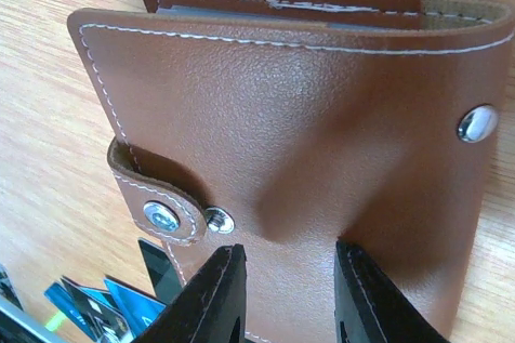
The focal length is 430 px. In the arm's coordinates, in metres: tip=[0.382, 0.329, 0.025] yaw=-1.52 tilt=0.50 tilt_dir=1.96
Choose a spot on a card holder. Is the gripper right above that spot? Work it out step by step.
Card holder: pixel (324, 114)
Going straight down, the gripper lands at: (298, 254)
Gap right in the picture ≈ 0.005 m
Gap up in the picture ≈ 0.042 m
Picture right, in the arm's axes = (cos(yaw), sin(yaw)) = (cos(-1.52), sin(-1.52)) = (0.051, -0.999)
Picture up, in the arm's axes = (-sin(yaw), cos(yaw)) = (0.999, 0.051)
Move = gap right × picture right + gap up × picture up = 0.005 × (0.051, -0.999) + 0.042 × (0.999, 0.051) = (0.042, -0.003) m
Target = tip + move = (0.382, 0.329) + (0.042, -0.003) = (0.424, 0.326) m
Distance to move = √(0.042² + (-0.003)²) = 0.042 m
Lined up (within 0.02 m)? 0.042 ≥ 0.02, so no
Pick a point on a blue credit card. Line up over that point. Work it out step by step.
Blue credit card: pixel (56, 294)
Going straight down, the gripper lands at: (298, 254)
Gap right in the picture ≈ -0.188 m
Gap up in the picture ≈ -0.179 m
Picture right, in the arm's axes = (cos(yaw), sin(yaw)) = (cos(-1.52), sin(-1.52)) = (0.051, -0.999)
Picture up, in the arm's axes = (-sin(yaw), cos(yaw)) = (0.999, 0.051)
Move = gap right × picture right + gap up × picture up = -0.188 × (0.051, -0.999) + (-0.179) × (0.999, 0.051) = (-0.188, 0.179) m
Target = tip + move = (0.382, 0.329) + (-0.188, 0.179) = (0.194, 0.508) m
Distance to move = √((-0.188)² + 0.179²) = 0.260 m
Lined up to begin with (within 0.02 m)? 0.260 ≥ 0.02, so no
